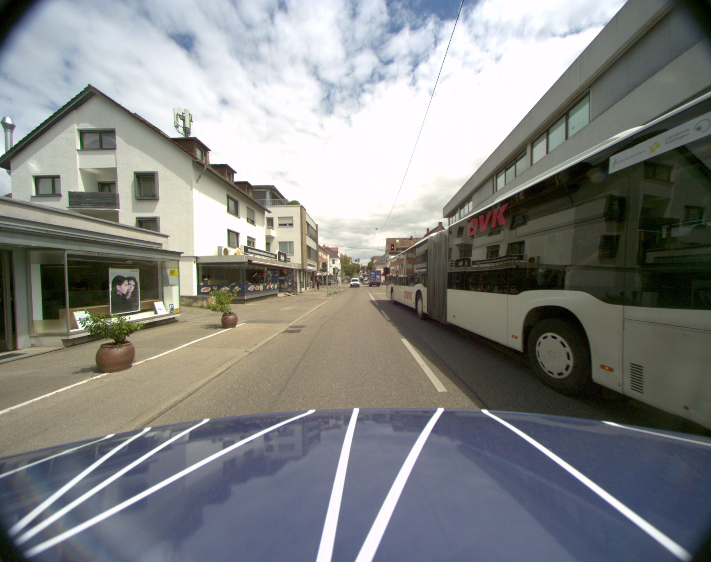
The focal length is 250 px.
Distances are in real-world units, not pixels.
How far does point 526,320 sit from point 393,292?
36.0 ft

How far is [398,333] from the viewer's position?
299 inches

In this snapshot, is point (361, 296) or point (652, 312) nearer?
point (652, 312)

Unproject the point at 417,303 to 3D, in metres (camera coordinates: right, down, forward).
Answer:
(2.29, 0.73, 9.44)

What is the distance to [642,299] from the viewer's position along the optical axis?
2.34m

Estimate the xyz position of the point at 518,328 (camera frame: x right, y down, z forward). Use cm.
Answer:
(245, 68, 379)

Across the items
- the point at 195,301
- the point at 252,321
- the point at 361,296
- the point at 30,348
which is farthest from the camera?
the point at 361,296

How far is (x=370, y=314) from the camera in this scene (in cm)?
1178

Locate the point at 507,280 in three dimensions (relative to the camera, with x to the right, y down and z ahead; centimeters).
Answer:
(415, -10, 691)

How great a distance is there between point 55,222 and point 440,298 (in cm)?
969

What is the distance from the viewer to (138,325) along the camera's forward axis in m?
7.24

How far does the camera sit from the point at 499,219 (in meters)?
4.36

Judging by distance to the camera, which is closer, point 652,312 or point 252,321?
point 652,312

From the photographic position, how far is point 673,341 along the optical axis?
201cm

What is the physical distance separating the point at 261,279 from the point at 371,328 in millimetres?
20783

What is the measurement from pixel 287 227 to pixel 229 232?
12303mm

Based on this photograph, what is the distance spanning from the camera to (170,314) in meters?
8.51

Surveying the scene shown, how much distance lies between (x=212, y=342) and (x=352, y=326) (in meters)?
4.33

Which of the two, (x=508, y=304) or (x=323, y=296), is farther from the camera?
(x=323, y=296)

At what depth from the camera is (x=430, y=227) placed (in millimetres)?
63409

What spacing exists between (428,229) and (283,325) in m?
60.3

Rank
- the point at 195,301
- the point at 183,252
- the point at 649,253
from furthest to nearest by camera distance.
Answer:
the point at 183,252
the point at 195,301
the point at 649,253

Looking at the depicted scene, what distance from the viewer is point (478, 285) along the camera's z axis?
219 inches
